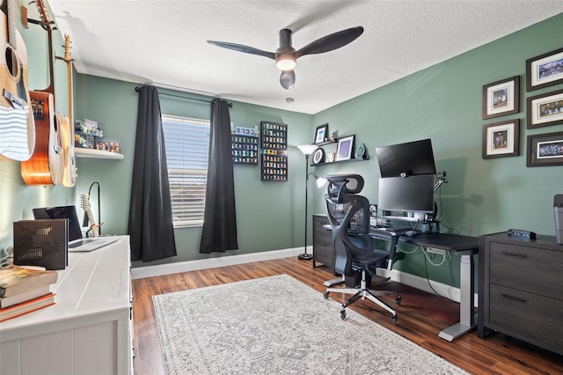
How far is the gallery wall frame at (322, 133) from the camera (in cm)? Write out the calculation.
Opposite edges: (322, 124), (320, 143)
Physical span ≈ 33.5 cm
Span in the image = √((322 − 320)² + (143 − 124)²) = 19 px
Focal length ≈ 270 px
Distance from the camera = focal length × physical span / span in the image = 270 × 33.5 / 19 = 476.1 cm
